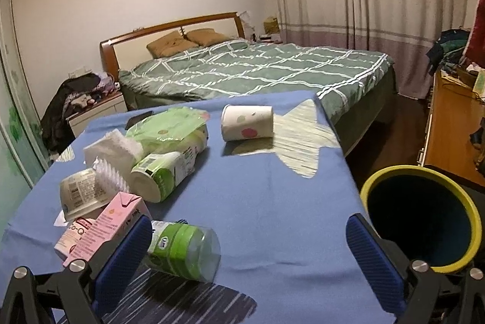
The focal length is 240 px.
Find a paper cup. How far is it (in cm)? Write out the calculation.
Position in the image: (247, 127)
Edges: (221, 123), (273, 123)
Size in the image = 273 − 221 = 52 px
Actual size ≈ 8.7 cm
Depth = focal length × actual size / size in the image = 240 × 8.7 / 52 = 40.2 cm
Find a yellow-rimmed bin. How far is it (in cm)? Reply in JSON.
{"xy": [421, 214], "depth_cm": 36.9}
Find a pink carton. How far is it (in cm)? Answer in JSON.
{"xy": [104, 230], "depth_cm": 20.5}
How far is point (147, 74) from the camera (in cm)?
191.5
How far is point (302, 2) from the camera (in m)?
2.776
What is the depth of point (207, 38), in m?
2.470
